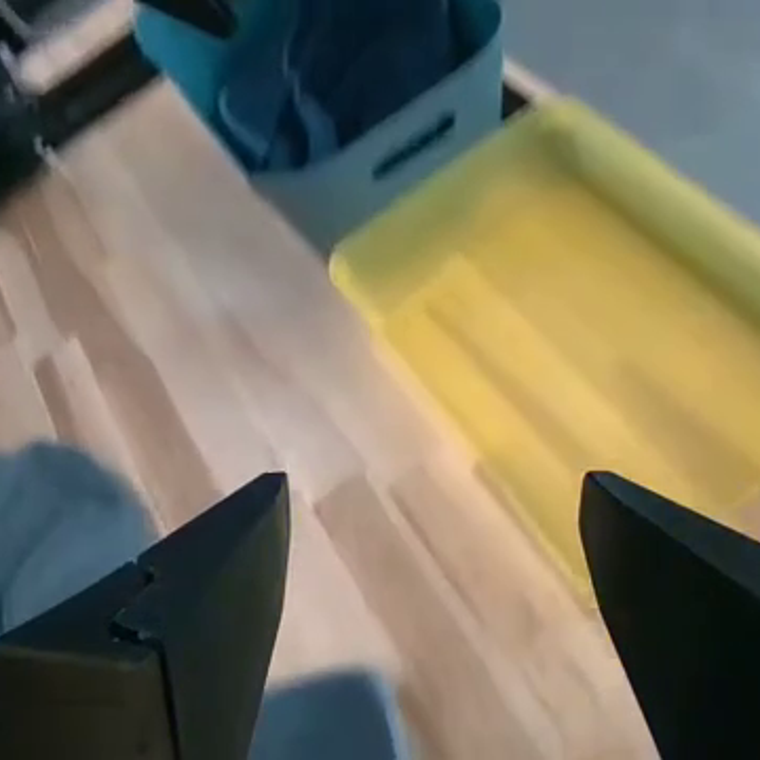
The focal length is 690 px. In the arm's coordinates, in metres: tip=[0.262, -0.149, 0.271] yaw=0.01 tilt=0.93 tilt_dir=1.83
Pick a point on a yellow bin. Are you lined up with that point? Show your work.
Yellow bin: pixel (623, 359)
Going straight down, the gripper lands at: (582, 692)
Offset right in the picture ≈ 0.050 m
Offset up in the picture ≈ 0.183 m
Picture right, in the arm's axes = (cos(yaw), sin(yaw)) = (cos(0.01), sin(0.01)) = (1.000, 0.010)
Picture up, in the arm's axes = (-sin(yaw), cos(yaw)) = (-0.010, 1.000)
Move = offset right × picture right + offset up × picture up = 0.050 × (1.000, 0.010) + 0.183 × (-0.010, 1.000) = (0.048, 0.183) m
New position = tip + move = (0.262, -0.149) + (0.048, 0.183) = (0.310, 0.034) m
Distance to move = √(0.048² + 0.183²) = 0.189 m
Lined up (within 0.02 m)? 0.189 ≥ 0.02, so no
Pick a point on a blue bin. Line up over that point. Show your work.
Blue bin: pixel (391, 148)
Going straight down, the gripper lands at: (582, 692)
Offset right in the picture ≈ -0.061 m
Offset up in the picture ≈ 0.282 m
Picture right, in the arm's axes = (cos(yaw), sin(yaw)) = (cos(0.01), sin(0.01)) = (1.000, 0.010)
Picture up, in the arm's axes = (-sin(yaw), cos(yaw)) = (-0.010, 1.000)
Move = offset right × picture right + offset up × picture up = -0.061 × (1.000, 0.010) + 0.282 × (-0.010, 1.000) = (-0.064, 0.281) m
New position = tip + move = (0.262, -0.149) + (-0.064, 0.281) = (0.198, 0.132) m
Distance to move = √((-0.064)² + 0.281²) = 0.288 m
Lined up to begin with (within 0.02 m)? 0.288 ≥ 0.02, so no
